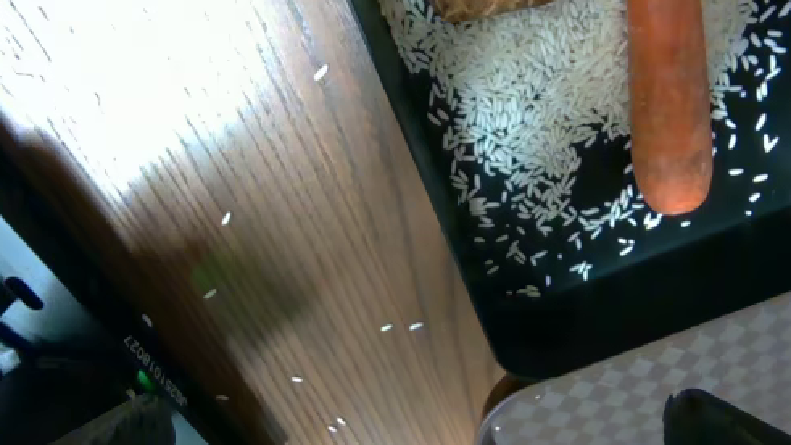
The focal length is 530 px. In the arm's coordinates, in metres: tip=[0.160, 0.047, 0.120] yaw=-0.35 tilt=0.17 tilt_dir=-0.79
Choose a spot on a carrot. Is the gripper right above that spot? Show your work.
Carrot: pixel (670, 139)
Where the gripper would land: (367, 152)
Error right in the picture ~ 0.108 m
Error up in the picture ~ 0.013 m
Picture right, in the arm's axes = (cos(yaw), sin(yaw)) = (cos(-0.35), sin(-0.35)) = (0.939, -0.343)
Picture up, in the arm's axes = (-sin(yaw), cos(yaw)) = (0.343, 0.939)
Move = error right * picture right + error up * picture up = 0.108 * (0.939, -0.343) + 0.013 * (0.343, 0.939) = (0.106, -0.025) m
Target = tip + move = (0.160, 0.047) + (0.106, -0.025) = (0.266, 0.022) m
Length of the move = sqrt(0.106**2 + (-0.025)**2) = 0.109 m
Lined up (within 0.02 m)? 0.109 >= 0.02, so no
